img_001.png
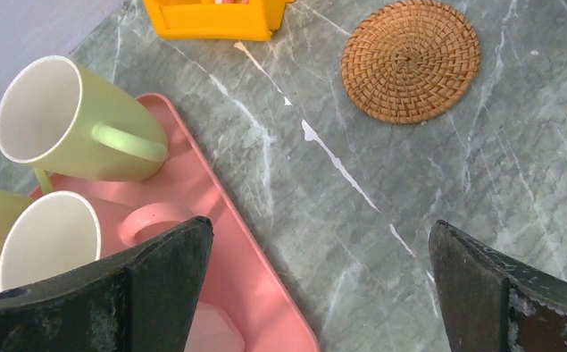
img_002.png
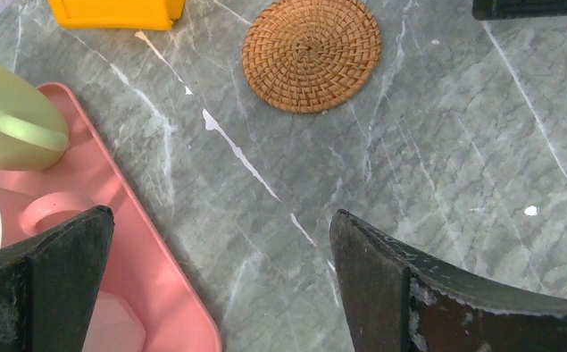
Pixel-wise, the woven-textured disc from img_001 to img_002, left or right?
Left.
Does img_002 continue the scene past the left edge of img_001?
No.
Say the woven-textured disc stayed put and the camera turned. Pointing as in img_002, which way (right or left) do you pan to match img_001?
Left.
